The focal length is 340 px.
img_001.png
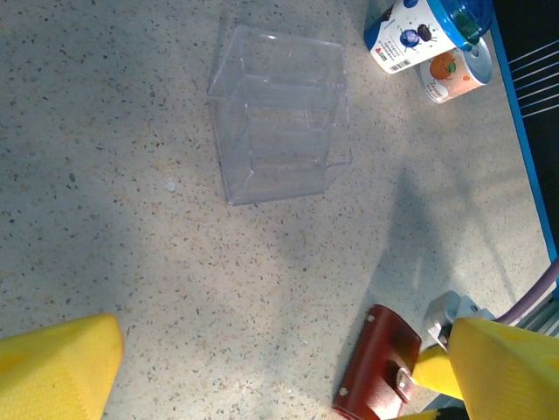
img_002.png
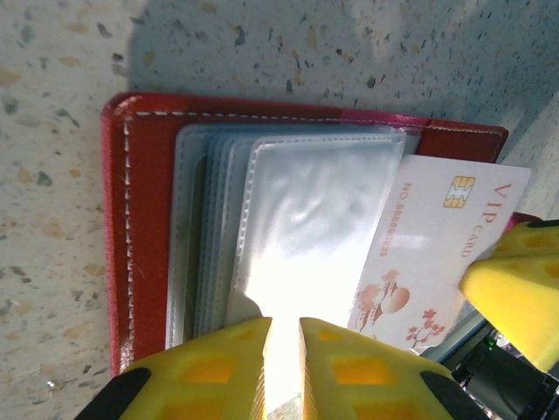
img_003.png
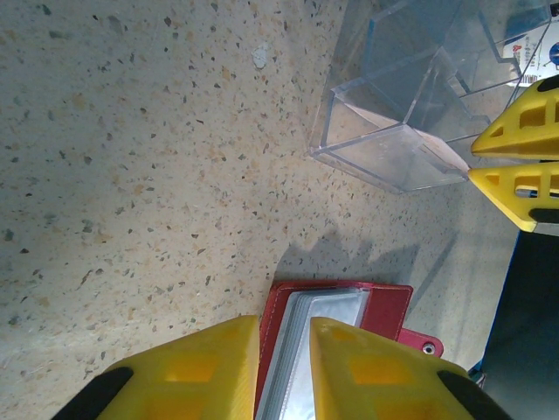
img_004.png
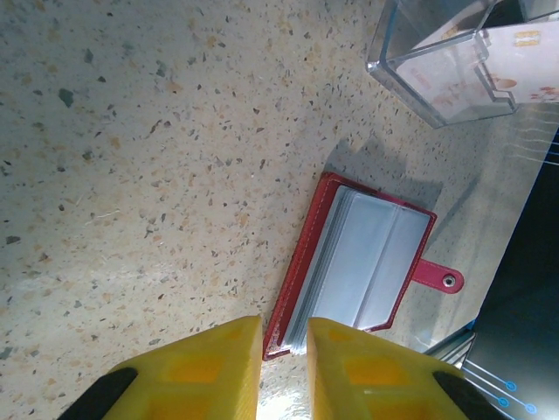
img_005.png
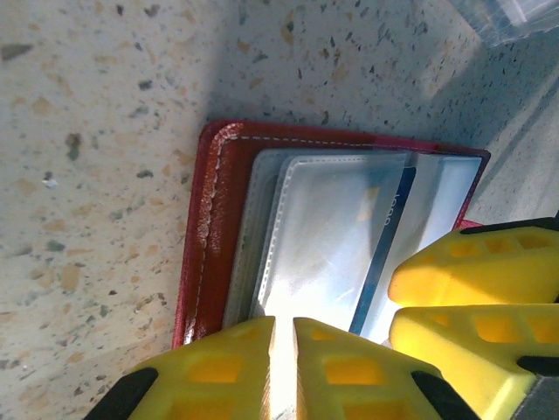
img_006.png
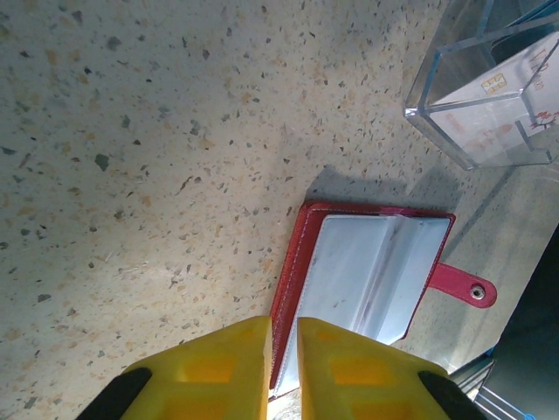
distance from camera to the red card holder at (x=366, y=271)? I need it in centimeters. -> 18.0
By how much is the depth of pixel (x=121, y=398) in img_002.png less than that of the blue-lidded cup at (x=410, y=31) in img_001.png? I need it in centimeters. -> 30.6
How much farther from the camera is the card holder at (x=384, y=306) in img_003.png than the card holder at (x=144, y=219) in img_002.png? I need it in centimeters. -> 18.8
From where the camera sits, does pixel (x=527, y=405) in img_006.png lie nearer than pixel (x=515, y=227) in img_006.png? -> No.
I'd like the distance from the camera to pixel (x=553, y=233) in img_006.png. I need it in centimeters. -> 57.9
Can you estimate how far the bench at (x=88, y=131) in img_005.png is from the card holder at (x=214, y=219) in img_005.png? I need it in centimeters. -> 2.8
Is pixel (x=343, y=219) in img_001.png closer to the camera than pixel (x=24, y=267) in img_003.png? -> No.
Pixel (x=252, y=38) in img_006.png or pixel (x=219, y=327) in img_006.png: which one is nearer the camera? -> pixel (x=252, y=38) in img_006.png
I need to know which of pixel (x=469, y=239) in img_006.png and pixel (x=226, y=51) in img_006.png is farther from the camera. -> pixel (x=469, y=239) in img_006.png
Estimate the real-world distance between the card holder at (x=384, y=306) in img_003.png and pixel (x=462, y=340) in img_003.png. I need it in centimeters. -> 32.1
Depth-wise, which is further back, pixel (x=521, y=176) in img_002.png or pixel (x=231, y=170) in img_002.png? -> pixel (x=521, y=176) in img_002.png
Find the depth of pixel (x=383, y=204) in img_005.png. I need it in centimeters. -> 10.9
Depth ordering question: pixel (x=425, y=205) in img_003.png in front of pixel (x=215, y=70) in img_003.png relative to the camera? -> No.
